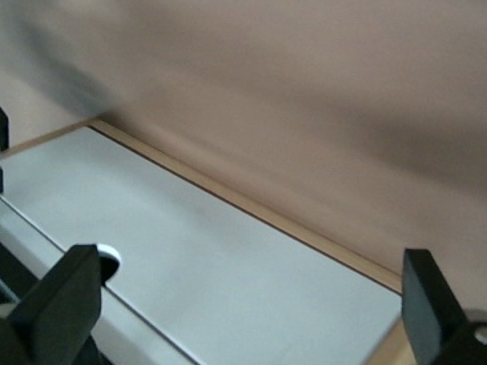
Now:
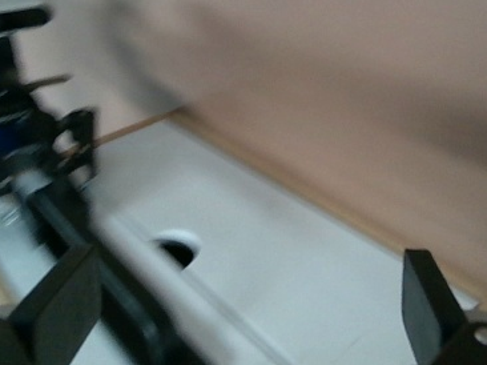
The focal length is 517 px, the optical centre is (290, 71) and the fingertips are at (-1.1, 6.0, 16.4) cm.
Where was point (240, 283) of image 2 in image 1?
[166, 295]
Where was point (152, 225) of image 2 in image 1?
[68, 237]
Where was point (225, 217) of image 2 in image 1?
[150, 226]
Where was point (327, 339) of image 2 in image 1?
[259, 348]
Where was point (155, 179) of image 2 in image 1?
[71, 187]
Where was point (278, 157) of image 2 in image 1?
[208, 163]
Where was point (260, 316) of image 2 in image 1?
[187, 328]
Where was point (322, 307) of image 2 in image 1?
[254, 315]
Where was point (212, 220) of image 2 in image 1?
[135, 230]
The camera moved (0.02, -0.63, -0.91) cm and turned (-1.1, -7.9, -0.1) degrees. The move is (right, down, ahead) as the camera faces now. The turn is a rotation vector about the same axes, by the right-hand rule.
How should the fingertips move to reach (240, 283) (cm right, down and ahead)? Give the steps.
In image 1: (166, 295)
Lens distortion: small
Corrected for the turn = (166, 295) rotated by (1.1, 7.9, 0.1) degrees = (240, 278)
Shift in y = 278 − 283 = -5 px, too small to triangulate
Depth ≈ 29.7 cm
Right of the camera = (x − centre x) × depth ÷ focal length = (240 − 290) × 29.7 ÷ 517 = -2.9 cm
Down from the camera = (y − centre y) × depth ÷ focal length = (283 − 71) × 29.7 ÷ 517 = 12.2 cm
From the fingertips = (right, down, depth) − fingertips = (-2.9, 12.2, 29.7) − (-1.1, 6.0, 16.4) = (-1.8, 6.2, 13.3) cm
Between the fingers? no
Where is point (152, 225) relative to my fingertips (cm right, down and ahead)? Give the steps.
In image 1: (68, 237)
Lens distortion: small
Corrected for the turn = (68, 237) rotated by (1.1, 7.9, 0.1) degrees = (149, 218)
Shift in y = 218 − 225 = -7 px, too small to triangulate
Depth ≈ 34.8 cm
Right of the camera = (x − centre x) × depth ÷ focal length = (152 − 290) × 34.8 ÷ 517 = -9.3 cm
Down from the camera = (y − centre y) × depth ÷ focal length = (225 − 71) × 34.8 ÷ 517 = 10.4 cm
From the fingertips = (right, down, depth) − fingertips = (-9.3, 10.4, 34.8) − (-1.1, 6.0, 16.4) = (-8.2, 4.4, 18.4) cm
Between the fingers? no
